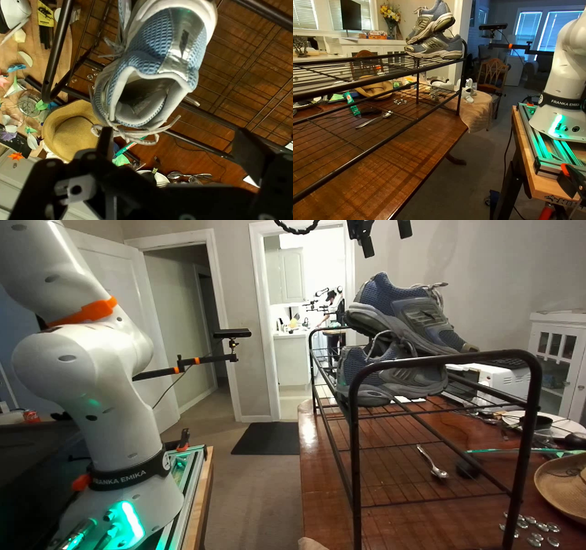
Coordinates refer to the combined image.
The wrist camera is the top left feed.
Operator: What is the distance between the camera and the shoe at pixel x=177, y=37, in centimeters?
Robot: 18.8 centimeters.
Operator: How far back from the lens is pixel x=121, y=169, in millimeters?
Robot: 95 millimeters.
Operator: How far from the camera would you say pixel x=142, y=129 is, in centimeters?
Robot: 26.3 centimeters.
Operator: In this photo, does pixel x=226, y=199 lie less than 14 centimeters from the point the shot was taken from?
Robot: Yes.
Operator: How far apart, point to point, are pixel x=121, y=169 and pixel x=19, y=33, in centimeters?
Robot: 74.4 centimeters.
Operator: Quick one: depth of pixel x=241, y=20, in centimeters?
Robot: 67.0 centimeters.
